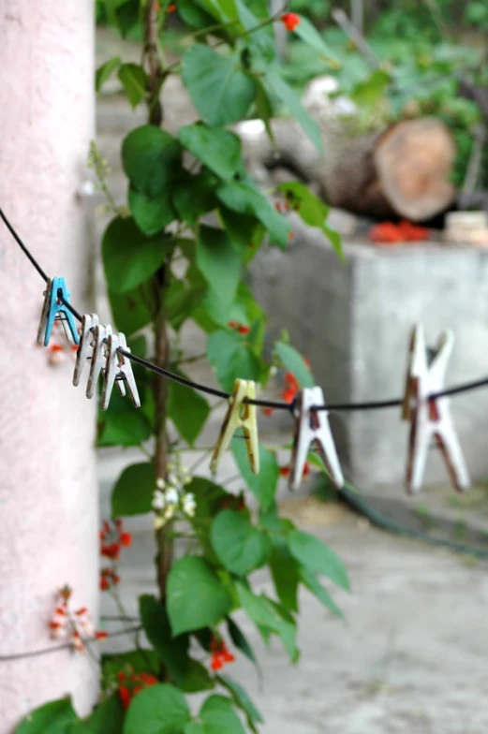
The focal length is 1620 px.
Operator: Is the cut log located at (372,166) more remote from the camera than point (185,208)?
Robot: yes
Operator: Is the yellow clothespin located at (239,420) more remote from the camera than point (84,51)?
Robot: no
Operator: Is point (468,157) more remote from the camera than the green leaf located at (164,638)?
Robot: yes
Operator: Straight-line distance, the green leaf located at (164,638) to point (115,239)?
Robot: approximately 440mm
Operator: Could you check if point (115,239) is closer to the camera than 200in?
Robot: yes
